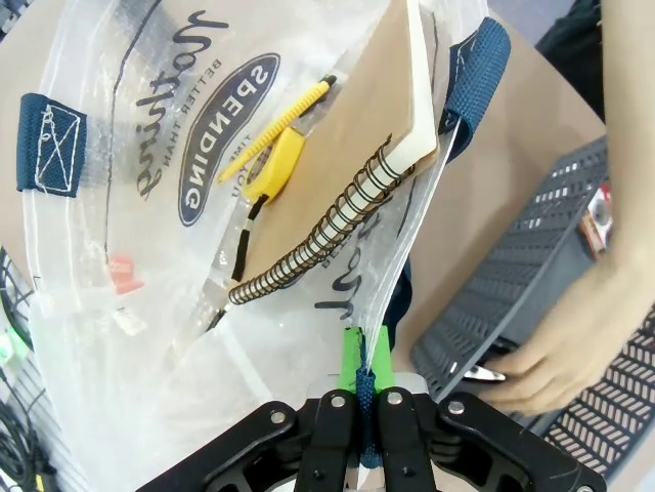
Under 19 centimeters from the camera, the navy strap at <481, 62>? (Y/N)

Y

Under 5 centimeters from the camera, the spot at pixel <316, 426>? (Y/N)

N

Under 60 centimeters from the camera, the spot at pixel <209, 203>? (Y/N)

Y

